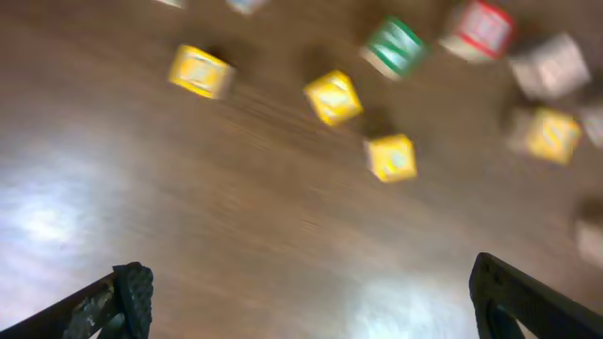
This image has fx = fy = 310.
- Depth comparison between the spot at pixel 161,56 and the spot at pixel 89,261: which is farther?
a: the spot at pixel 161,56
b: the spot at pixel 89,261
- b
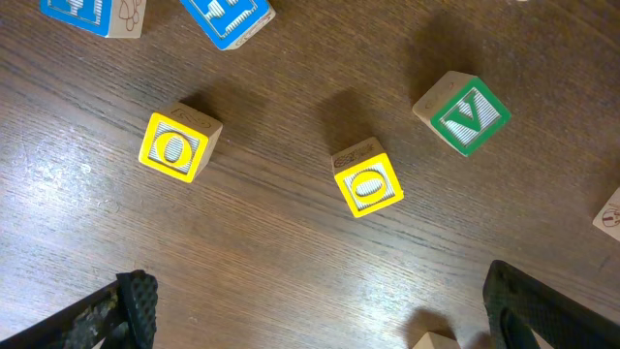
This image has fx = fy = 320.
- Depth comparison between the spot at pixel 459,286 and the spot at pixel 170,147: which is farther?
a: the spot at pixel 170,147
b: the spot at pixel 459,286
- b
